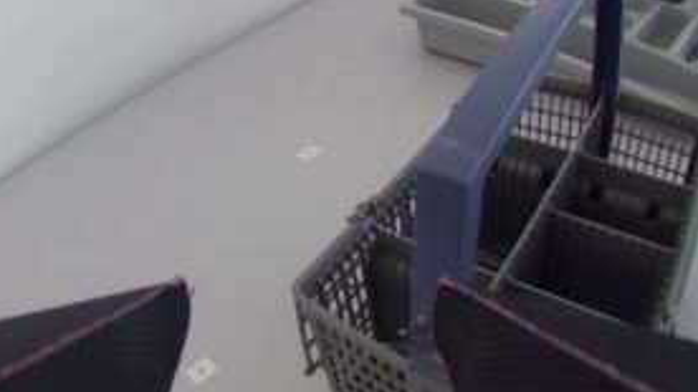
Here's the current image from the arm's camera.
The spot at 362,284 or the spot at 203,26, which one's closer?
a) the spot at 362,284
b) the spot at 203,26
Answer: a)
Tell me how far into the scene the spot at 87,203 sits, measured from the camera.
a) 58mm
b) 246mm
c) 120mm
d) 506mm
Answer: d)
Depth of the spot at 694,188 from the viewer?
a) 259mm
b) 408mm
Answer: a)
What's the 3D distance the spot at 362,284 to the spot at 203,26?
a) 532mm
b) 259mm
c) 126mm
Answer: a)
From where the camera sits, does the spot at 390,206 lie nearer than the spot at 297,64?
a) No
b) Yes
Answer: b)
